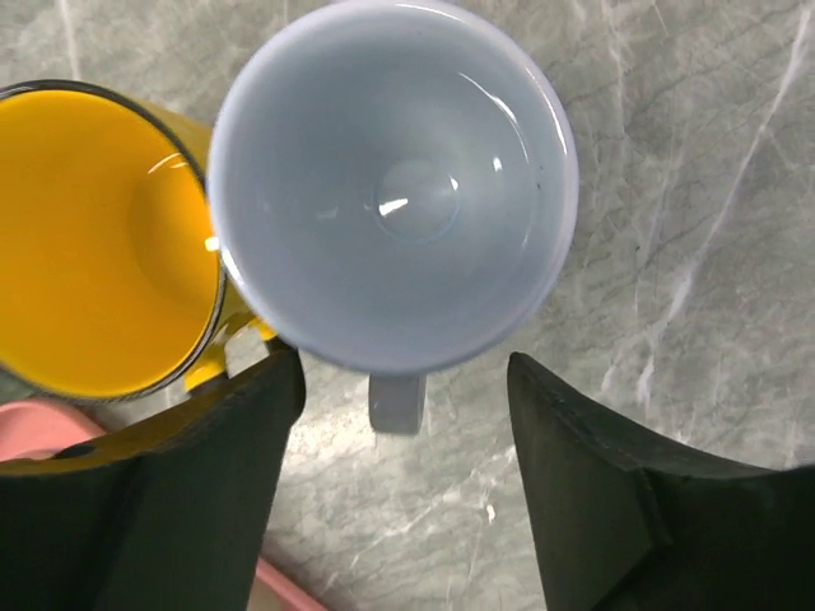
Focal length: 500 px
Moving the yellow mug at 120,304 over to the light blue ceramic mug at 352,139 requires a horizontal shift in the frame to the right.
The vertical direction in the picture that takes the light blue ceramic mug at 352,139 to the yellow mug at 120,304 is down.
